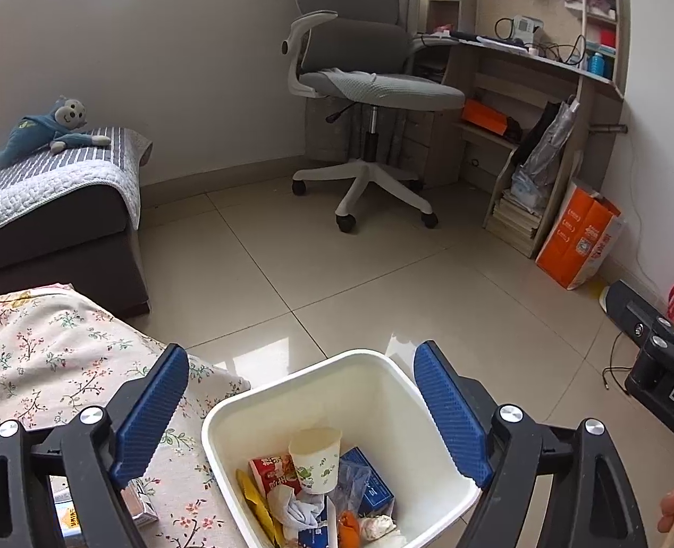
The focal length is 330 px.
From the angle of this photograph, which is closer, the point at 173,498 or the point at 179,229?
the point at 173,498

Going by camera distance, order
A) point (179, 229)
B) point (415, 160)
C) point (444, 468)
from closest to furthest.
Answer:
point (444, 468) → point (179, 229) → point (415, 160)

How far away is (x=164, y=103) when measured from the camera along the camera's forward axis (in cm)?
93.3

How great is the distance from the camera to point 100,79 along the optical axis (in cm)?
73.6

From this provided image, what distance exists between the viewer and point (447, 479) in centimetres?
29.4

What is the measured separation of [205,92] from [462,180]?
128.1 cm

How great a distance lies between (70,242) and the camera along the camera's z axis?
47.5 centimetres

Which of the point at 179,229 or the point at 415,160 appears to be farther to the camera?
the point at 415,160

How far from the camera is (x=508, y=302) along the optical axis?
0.868 metres

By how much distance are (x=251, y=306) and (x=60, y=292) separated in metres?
0.456

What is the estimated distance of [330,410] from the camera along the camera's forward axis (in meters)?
0.386

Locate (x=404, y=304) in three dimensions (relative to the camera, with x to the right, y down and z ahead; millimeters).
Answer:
(174, 77, 826)

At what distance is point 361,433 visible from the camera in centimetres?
44.0

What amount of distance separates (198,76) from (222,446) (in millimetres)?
1164

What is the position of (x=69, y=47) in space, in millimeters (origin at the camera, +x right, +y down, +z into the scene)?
(-844, -742, 593)

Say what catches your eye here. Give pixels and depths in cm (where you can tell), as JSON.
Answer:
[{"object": "flat packet", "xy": [138, 500], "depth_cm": 17.6}, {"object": "blue box", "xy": [372, 485], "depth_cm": 41.4}, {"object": "flowered cloth", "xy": [43, 389], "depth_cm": 25.0}, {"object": "paper cup", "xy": [315, 461], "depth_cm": 35.6}, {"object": "white bin", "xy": [426, 421]}, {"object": "small carton", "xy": [317, 543], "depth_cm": 31.7}]

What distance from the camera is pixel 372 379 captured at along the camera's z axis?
14.62 inches

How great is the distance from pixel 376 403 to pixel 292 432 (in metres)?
0.112
